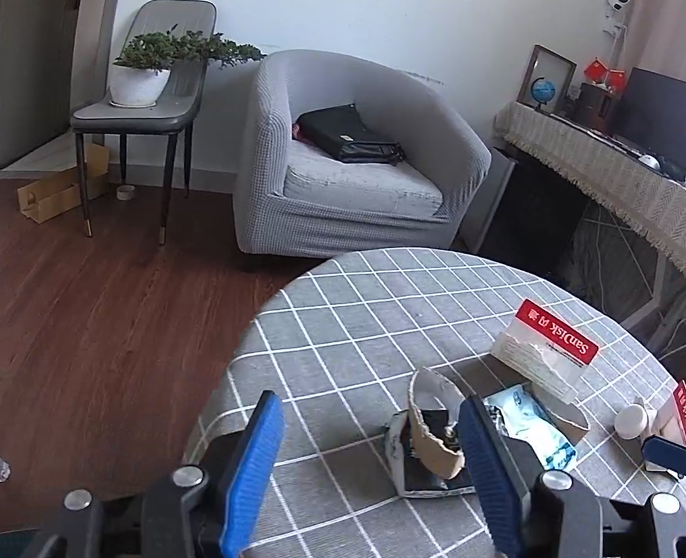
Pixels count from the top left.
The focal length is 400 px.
Pixel [440, 213] lies at roughly 1186 mm from the camera.
The estimated distance from pixel [369, 507] to pixel [122, 317] is 970 mm.
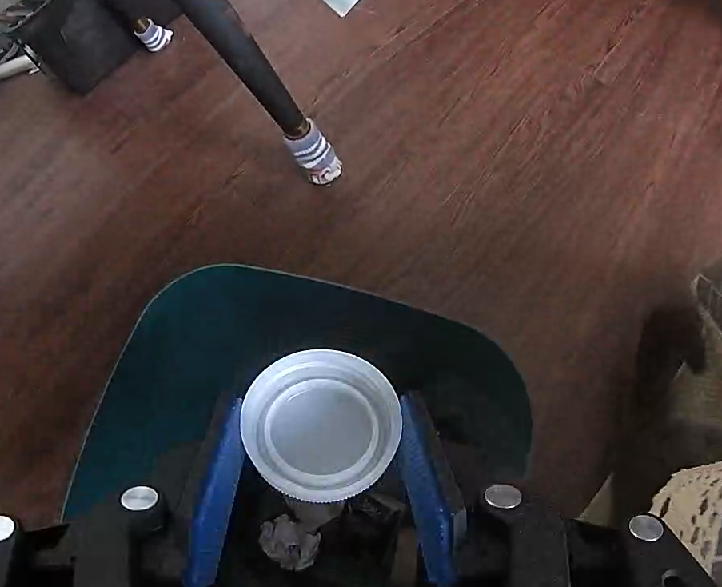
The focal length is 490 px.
Pixel [648, 78] lies at roughly 633 mm from the camera.
The estimated distance from pixel [74, 0] to pixel [632, 46] is 990 mm.
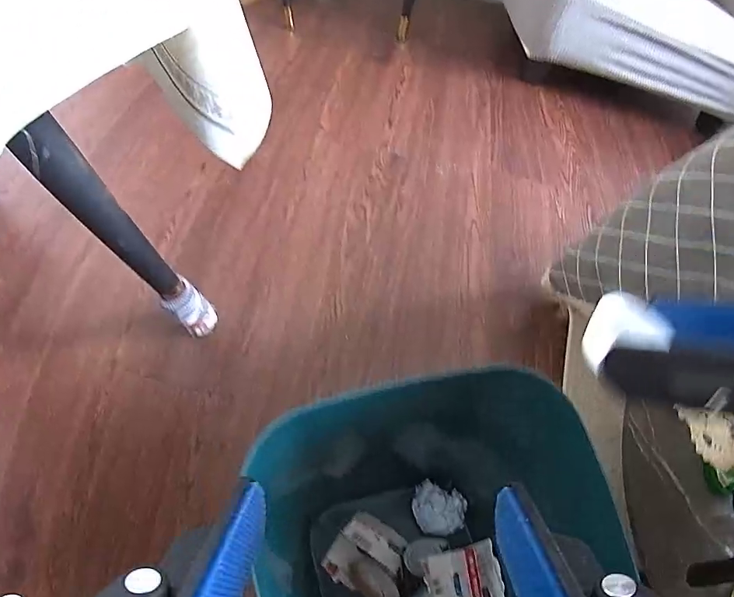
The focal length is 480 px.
Pixel [390, 217] lies at roughly 751 mm from the camera.
The estimated distance from pixel [227, 493] to pixel [381, 213] is 474 mm.
